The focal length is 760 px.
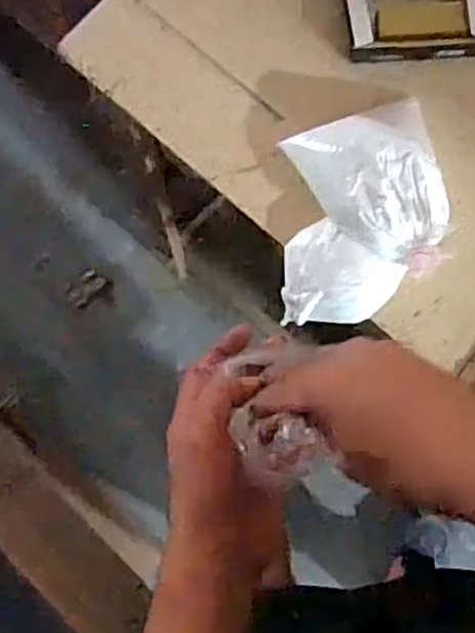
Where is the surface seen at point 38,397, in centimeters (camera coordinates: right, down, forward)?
(-36.1, 14.6, 143.6)

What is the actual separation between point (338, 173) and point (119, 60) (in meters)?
0.228

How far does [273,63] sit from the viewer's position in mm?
669

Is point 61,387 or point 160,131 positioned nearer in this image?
point 160,131

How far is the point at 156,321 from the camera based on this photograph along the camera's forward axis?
4.696ft

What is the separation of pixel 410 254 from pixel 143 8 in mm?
332

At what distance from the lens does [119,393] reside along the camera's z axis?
1437 millimetres

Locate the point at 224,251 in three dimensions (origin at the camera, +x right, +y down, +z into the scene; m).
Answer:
(-0.023, -0.125, 1.435)

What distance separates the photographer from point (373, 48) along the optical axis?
657 mm

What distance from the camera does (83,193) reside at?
4.808 ft

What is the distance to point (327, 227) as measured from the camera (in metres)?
0.627

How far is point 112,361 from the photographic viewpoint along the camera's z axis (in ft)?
4.712

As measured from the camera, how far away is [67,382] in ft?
4.711

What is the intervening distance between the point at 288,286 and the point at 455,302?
0.145 m

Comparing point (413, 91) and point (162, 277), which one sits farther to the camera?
point (162, 277)

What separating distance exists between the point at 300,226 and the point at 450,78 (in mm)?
194

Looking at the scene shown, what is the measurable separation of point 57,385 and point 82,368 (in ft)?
0.182

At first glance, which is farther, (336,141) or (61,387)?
(61,387)

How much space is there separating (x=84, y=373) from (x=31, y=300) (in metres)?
0.169

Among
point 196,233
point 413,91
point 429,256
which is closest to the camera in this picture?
point 429,256

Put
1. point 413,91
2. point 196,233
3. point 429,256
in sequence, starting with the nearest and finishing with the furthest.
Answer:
point 429,256, point 413,91, point 196,233

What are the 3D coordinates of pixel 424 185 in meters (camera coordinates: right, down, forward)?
(0.150, -0.106, 0.593)

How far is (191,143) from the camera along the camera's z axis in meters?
0.667
